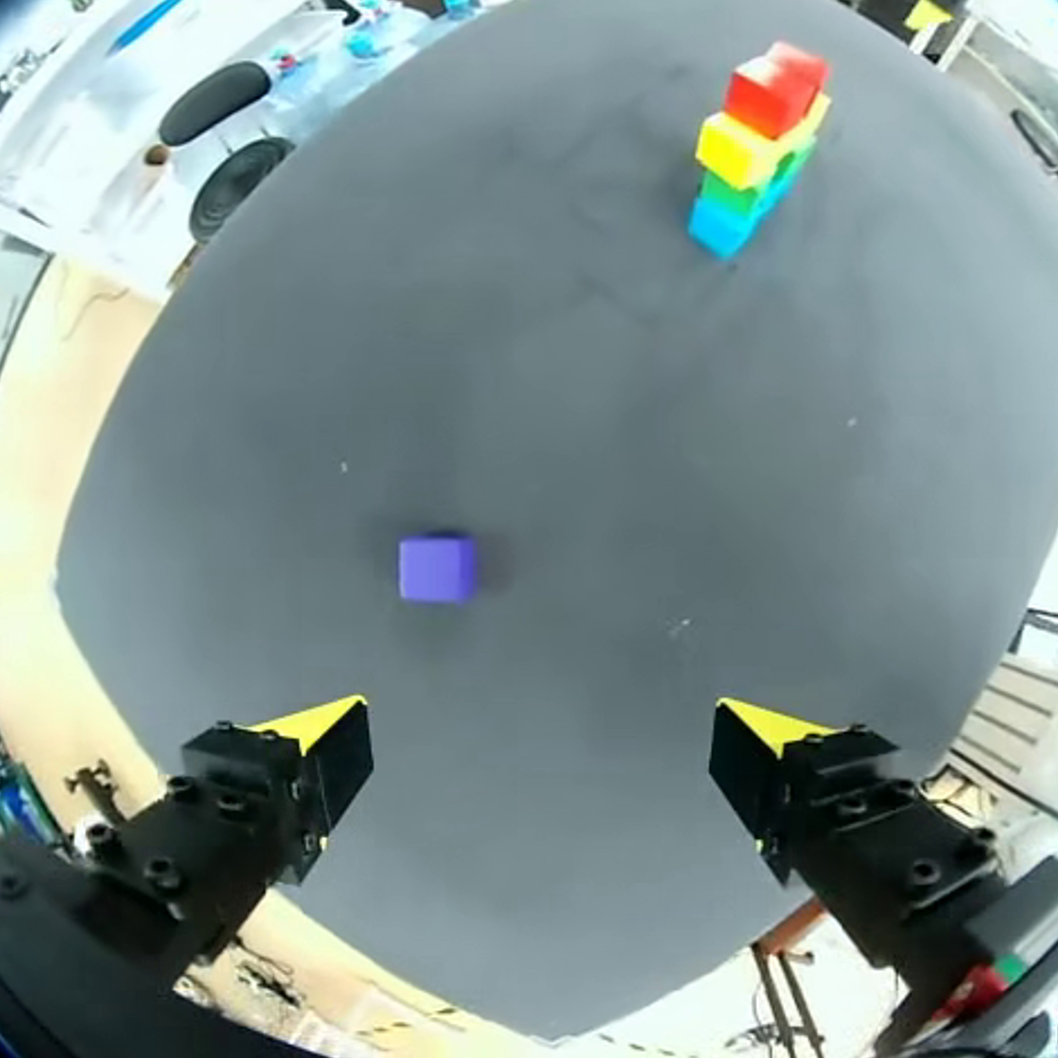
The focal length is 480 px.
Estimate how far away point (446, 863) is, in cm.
24.8
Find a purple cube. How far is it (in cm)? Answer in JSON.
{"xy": [437, 570], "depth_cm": 21.7}
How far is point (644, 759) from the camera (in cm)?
23.7
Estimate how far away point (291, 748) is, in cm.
7.3
